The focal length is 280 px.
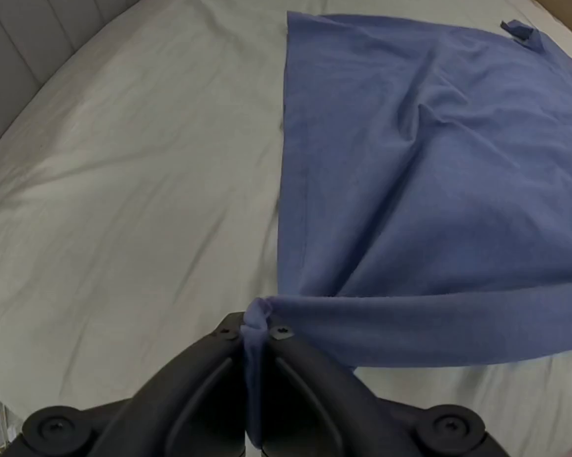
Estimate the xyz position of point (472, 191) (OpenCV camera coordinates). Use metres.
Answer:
(0.137, -0.024, 0.178)

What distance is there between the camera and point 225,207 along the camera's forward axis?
19.3 cm

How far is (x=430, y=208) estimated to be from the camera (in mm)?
173

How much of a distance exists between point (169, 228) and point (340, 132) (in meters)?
0.15

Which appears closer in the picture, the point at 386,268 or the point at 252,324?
the point at 252,324

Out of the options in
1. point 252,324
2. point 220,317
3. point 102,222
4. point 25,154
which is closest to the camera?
point 252,324

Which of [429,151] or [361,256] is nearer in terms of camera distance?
[361,256]

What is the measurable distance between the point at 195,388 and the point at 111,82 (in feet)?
1.35

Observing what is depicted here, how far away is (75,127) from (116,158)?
0.392 feet

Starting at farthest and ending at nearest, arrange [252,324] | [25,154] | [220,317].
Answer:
1. [25,154]
2. [220,317]
3. [252,324]

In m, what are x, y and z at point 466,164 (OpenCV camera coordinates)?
(0.144, -0.047, 0.191)

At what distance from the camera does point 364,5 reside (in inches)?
14.30

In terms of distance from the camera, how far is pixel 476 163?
192 mm

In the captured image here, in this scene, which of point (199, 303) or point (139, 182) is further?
point (139, 182)

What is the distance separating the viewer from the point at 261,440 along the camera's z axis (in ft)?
0.31

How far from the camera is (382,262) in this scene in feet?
0.54

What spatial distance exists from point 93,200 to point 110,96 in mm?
178

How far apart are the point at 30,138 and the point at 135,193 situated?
10.72 inches

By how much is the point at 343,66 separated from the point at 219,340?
0.947ft

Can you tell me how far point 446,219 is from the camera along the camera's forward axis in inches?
6.66

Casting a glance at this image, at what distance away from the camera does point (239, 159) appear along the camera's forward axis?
0.21 metres

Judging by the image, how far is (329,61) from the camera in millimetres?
273

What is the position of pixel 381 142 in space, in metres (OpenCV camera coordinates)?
(0.077, -0.067, 0.209)
